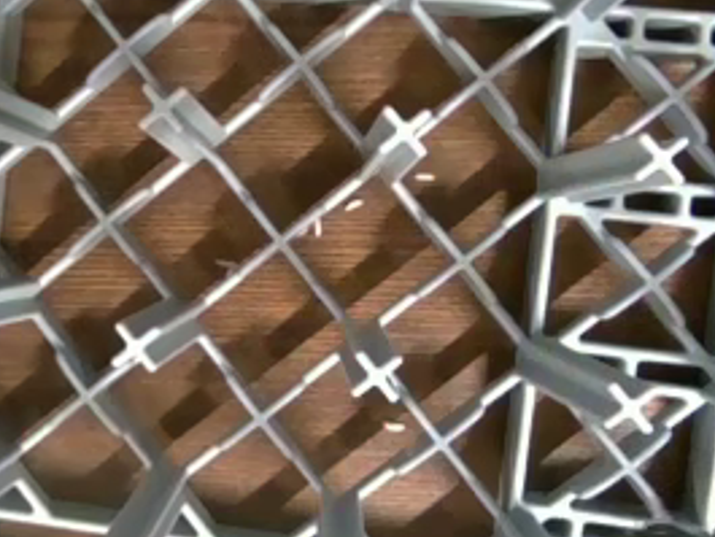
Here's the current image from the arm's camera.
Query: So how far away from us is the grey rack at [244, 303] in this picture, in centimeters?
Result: 28.2
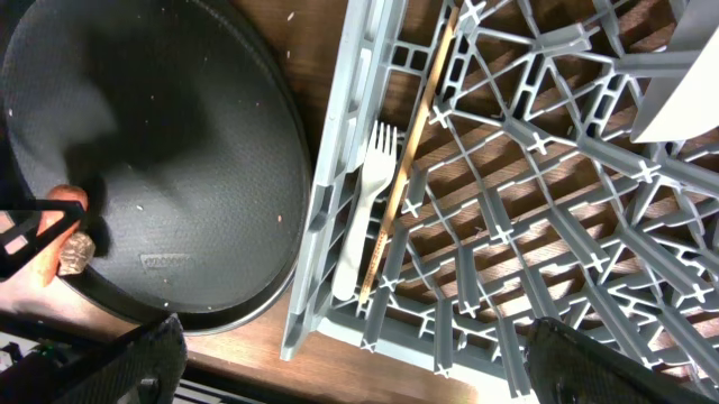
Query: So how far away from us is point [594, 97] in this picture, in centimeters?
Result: 24.1
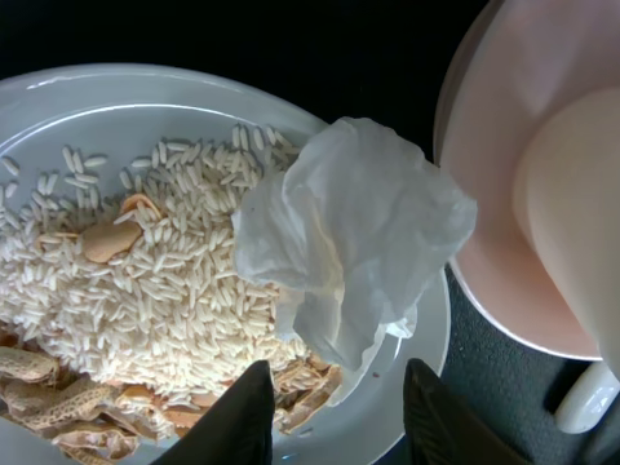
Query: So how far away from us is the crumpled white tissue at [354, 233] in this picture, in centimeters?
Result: 9.1
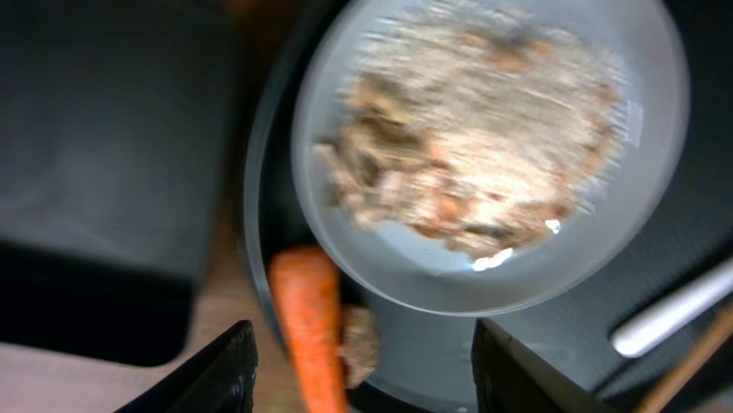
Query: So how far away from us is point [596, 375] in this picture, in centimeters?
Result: 26.7
